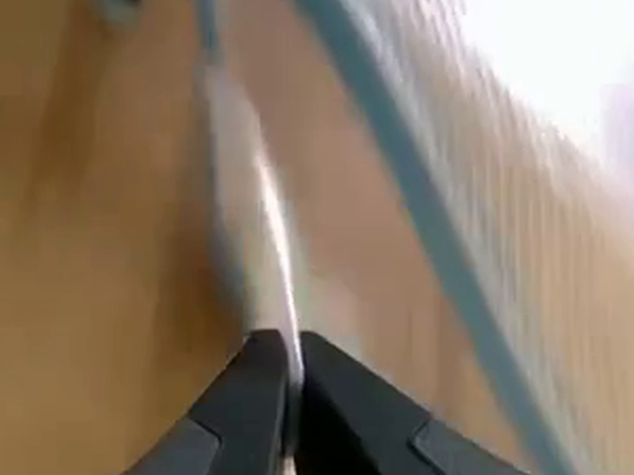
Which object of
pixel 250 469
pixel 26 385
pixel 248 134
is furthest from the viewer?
pixel 248 134

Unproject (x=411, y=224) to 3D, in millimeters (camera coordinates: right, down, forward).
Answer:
(30, -4, 235)

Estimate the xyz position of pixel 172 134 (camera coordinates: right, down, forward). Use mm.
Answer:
(-46, -33, 213)

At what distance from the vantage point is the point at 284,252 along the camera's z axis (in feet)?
0.70

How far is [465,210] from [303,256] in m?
0.06

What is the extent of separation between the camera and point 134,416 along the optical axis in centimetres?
18.0

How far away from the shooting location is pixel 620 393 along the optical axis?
0.24 m

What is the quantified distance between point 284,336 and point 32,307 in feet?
0.35

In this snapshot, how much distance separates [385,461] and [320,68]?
0.19 meters

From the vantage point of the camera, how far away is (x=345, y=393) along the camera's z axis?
8.1 cm

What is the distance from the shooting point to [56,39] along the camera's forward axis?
209 millimetres

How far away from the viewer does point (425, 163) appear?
24.0 cm

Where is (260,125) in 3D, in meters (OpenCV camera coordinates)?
(-0.019, -0.037, 0.226)

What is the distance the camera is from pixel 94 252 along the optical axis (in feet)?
0.63

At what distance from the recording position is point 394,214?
23.4 cm

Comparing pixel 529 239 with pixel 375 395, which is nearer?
pixel 375 395

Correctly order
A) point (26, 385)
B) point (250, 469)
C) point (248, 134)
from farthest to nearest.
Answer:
1. point (248, 134)
2. point (26, 385)
3. point (250, 469)

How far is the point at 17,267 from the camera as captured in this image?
0.595ft

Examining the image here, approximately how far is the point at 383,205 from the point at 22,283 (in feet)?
0.39

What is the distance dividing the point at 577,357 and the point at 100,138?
0.17 metres

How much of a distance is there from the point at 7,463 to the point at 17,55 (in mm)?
121

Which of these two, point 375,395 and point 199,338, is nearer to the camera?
point 375,395
